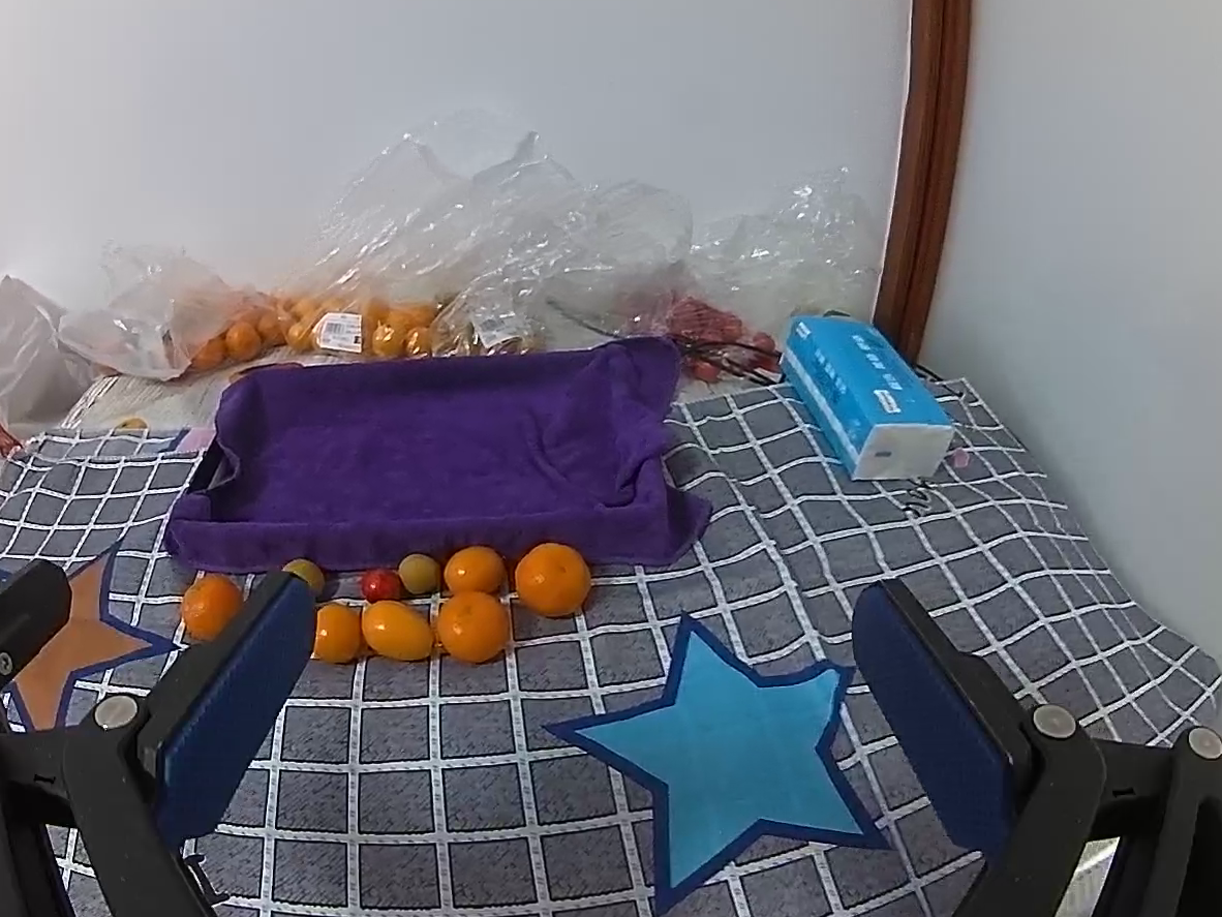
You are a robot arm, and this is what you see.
If the camera turned toward the small red fruit seen at (377, 583) and badly overshot, from which edge of the view would the small red fruit seen at (377, 583) leave, right or left?
right
After the wrist spins the camera 180 degrees about its viewing axis, where does the small red fruit seen at (377, 583) appear, right or left?
right
Which half of the frame is the better place to drop a tool that must not touch the part of the purple towel seen at (361, 462), left or right?
right
